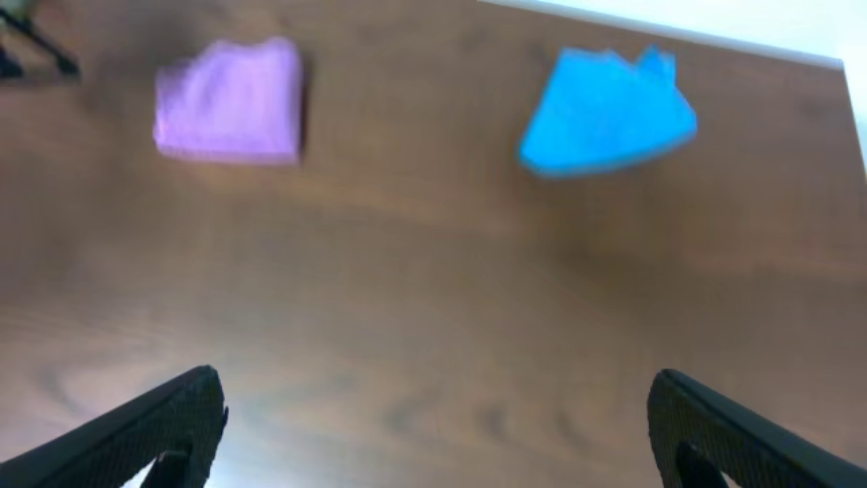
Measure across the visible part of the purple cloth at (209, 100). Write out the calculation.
Physical size ≈ 15.9 cm
Opposite edges: (157, 100), (301, 100)
Apparent size = 301 - 157 = 144 px
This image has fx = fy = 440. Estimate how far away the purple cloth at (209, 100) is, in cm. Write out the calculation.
Distance from the camera = focal length * physical size / apparent size = 440 * 15.9 / 144 = 48.6 cm
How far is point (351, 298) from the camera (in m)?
0.46
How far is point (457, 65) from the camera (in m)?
0.56
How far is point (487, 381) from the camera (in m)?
0.45
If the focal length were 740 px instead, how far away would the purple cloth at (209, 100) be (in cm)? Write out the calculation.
Distance from the camera = focal length * physical size / apparent size = 740 * 15.9 / 144 = 81.7 cm
